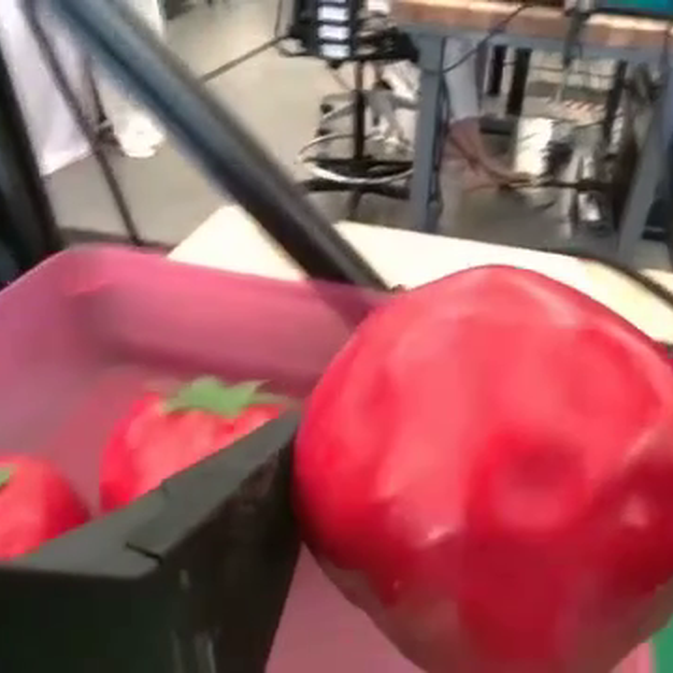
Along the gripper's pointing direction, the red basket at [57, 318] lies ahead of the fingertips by 16.3 centimeters.
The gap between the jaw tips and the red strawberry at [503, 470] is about 3.6 centimeters.
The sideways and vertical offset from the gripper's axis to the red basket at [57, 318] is 17.8 centimeters left and 3.2 centimeters down.
